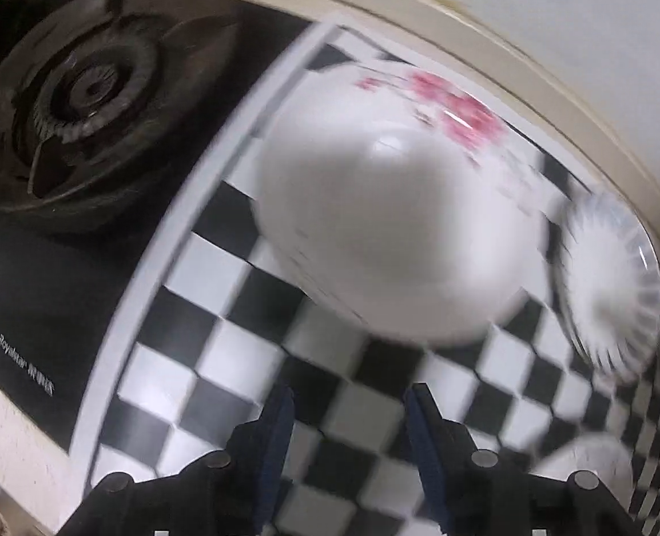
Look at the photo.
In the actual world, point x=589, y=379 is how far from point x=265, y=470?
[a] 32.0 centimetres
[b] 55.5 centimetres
a
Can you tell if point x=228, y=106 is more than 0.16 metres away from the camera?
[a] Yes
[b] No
a
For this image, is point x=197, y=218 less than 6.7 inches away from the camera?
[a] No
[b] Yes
a
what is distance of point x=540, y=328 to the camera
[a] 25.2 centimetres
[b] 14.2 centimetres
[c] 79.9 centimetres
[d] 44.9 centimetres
a
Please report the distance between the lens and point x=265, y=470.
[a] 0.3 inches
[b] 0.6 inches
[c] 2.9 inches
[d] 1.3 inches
c
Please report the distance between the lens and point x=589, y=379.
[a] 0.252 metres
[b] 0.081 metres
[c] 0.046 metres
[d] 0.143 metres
a
